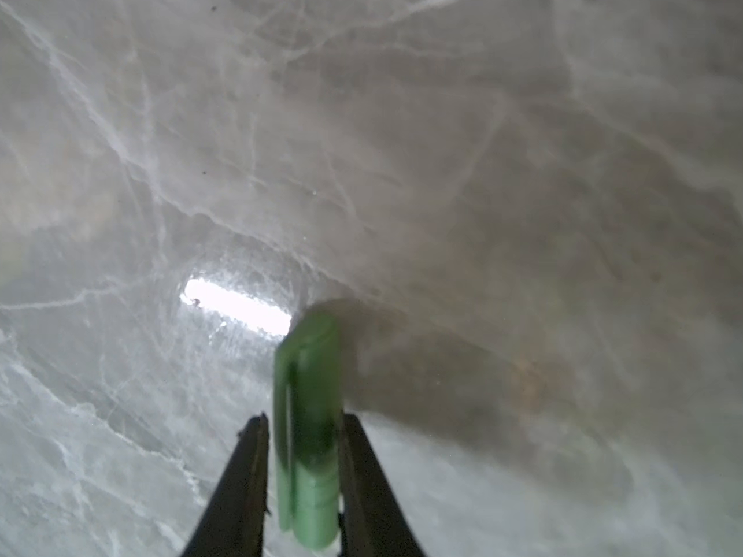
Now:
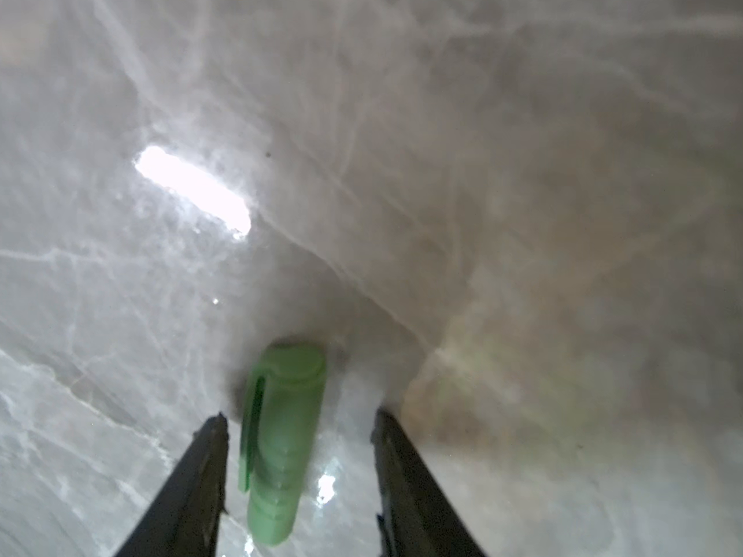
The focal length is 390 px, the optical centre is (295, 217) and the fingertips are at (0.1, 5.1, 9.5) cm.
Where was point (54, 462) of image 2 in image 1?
[104, 514]
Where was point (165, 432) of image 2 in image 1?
[186, 450]
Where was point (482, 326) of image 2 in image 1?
[394, 262]
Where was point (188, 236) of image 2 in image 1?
[168, 250]
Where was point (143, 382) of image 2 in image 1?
[160, 398]
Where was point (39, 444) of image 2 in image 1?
[90, 495]
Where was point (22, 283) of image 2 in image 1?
[65, 326]
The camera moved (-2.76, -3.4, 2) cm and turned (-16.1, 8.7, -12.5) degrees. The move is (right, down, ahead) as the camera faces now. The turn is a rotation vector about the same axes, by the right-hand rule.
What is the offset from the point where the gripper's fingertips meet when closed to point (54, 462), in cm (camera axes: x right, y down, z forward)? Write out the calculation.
In image 1: (104, 514)
Lens distortion: small
Without the rotation = (104, 514) rotated by (16.1, -8.7, 12.5) degrees = (12, 338)
Parallax in y = 338 − 462 = -124 px
Pixels from centre = 338 − 217 = 121 px
Depth = (focal length × move down − pixels from centre × move ahead) / parallax = (390 × (-3.4) − 121 × 2) / (-124) = (-1326 − 242) / (-124) = -1568 / (-124) = 12.6 cm
Right of the camera ≈ -7.8 cm
Down from the camera ≈ 7.4 cm
From the fingertips = (right, down, depth) − fingertips = (-7.8, 7.4, 12.6) − (0.1, 5.1, 9.5) = (-7.9, 2.3, 3.1) cm
Between the fingers? no
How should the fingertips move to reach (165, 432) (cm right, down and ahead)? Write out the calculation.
In image 1: (186, 450)
Lens distortion: small
Without the rotation = (186, 450) rotated by (16.1, -8.7, 12.5) degrees = (100, 297)
Parallax in y = 297 − 432 = -135 px
Pixels from centre = 297 − 217 = 80 px
Depth = (focal length × move down − pixels from centre × move ahead) / parallax = (390 × (-3.4) − 80 × 2) / (-135) = (-1326 − 160) / (-135) = -1486 / (-135) = 11.0 cm
Right of the camera ≈ -3.7 cm
Down from the camera ≈ 5.7 cm
From the fingertips = (right, down, depth) − fingertips = (-3.7, 5.7, 11.0) − (0.1, 5.1, 9.5) = (-3.8, 0.6, 1.5) cm
Between the fingers? maybe
